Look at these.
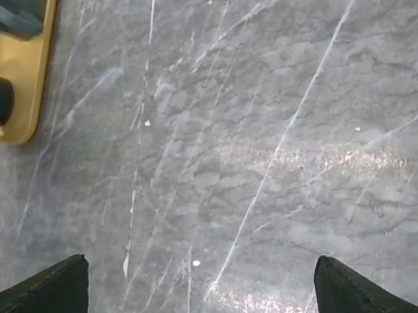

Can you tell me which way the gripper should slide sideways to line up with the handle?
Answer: left
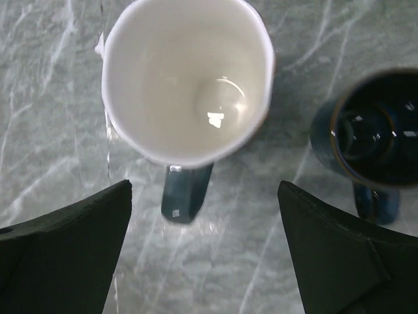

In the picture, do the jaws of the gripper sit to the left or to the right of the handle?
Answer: left
